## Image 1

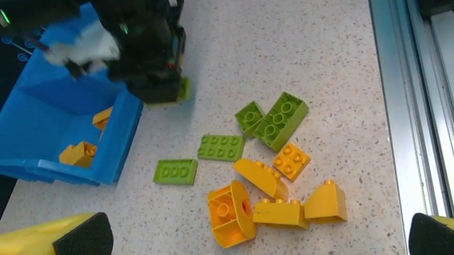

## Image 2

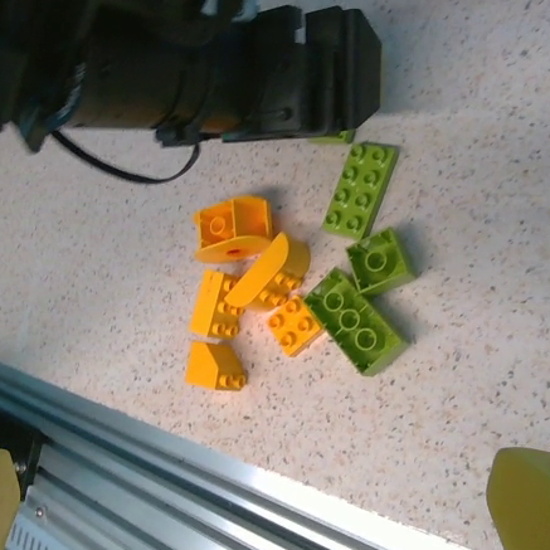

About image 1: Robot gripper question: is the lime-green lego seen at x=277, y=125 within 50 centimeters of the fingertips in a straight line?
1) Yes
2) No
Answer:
1) Yes
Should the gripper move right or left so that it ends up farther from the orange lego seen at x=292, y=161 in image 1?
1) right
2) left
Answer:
2) left
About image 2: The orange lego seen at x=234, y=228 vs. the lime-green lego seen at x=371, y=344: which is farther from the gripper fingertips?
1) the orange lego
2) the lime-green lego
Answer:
1) the orange lego
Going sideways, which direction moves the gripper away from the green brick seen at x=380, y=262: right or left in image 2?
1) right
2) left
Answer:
2) left
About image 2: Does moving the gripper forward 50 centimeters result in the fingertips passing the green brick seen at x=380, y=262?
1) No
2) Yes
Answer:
2) Yes
